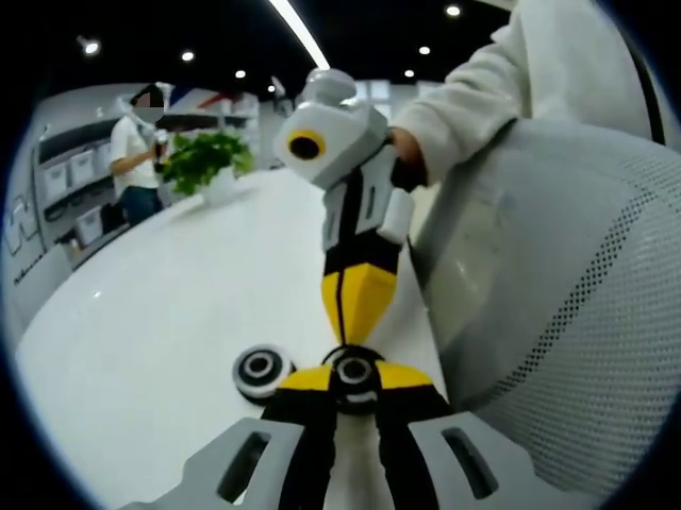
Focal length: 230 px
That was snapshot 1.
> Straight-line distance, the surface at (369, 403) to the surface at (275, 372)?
2.4 inches
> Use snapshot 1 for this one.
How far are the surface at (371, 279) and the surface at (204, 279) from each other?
9.8 inches
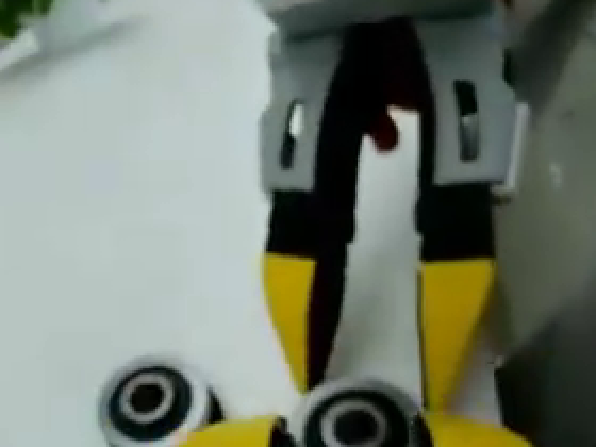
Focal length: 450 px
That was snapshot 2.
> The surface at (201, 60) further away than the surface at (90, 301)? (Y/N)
Y
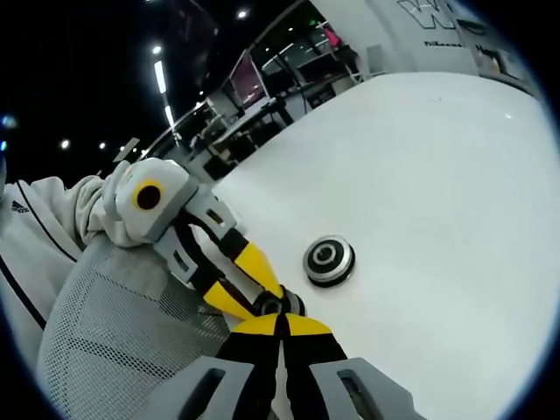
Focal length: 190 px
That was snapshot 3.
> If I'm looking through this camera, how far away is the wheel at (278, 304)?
5.3 inches
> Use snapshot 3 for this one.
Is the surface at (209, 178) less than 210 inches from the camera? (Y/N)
Y
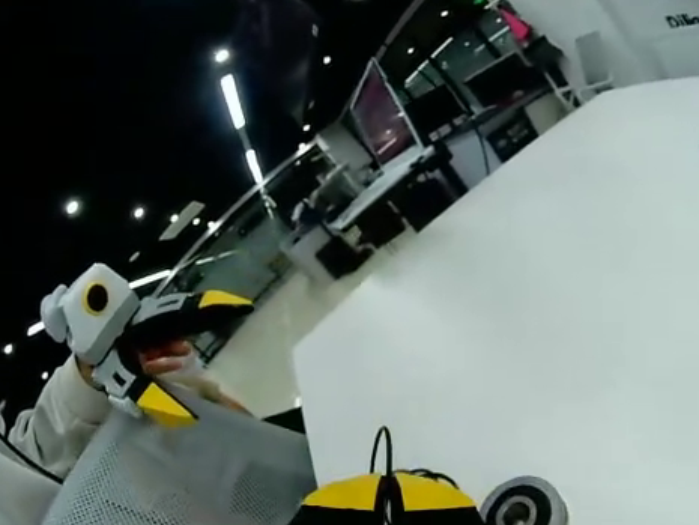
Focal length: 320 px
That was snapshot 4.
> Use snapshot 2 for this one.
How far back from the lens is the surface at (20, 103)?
20.1 inches
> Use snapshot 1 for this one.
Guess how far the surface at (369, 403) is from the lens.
4.3 inches
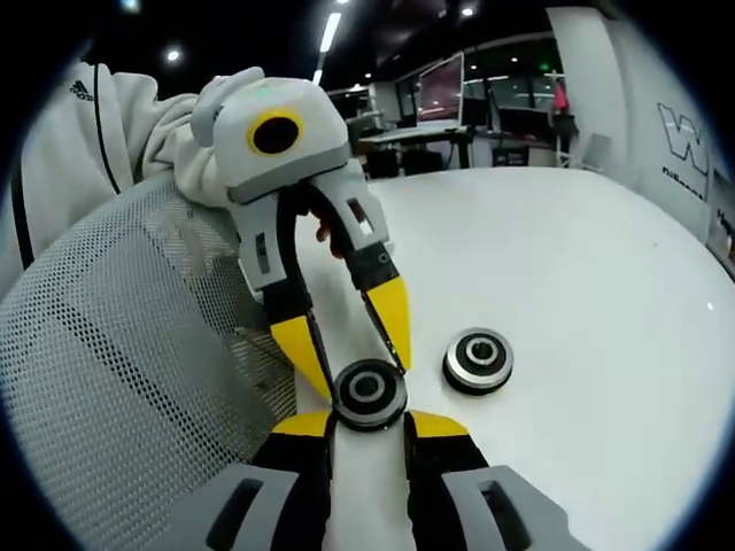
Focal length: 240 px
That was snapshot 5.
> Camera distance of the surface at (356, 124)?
121.0 inches
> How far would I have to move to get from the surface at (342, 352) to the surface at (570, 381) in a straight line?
6.5 inches
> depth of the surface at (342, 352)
6.7 inches
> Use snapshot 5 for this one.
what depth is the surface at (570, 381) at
4.5 inches
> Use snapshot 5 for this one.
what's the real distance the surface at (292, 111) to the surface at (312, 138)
0.8 inches
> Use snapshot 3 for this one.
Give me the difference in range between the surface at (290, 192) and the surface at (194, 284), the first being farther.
5.5 inches
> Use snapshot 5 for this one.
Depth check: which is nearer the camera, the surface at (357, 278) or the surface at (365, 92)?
The surface at (357, 278)
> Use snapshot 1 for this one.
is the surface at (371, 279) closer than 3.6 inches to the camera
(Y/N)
N
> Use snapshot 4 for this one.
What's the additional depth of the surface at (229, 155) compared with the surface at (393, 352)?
150.3 inches
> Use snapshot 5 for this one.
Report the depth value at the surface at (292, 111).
3.5 inches
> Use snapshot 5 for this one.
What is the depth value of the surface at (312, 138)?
4.2 inches
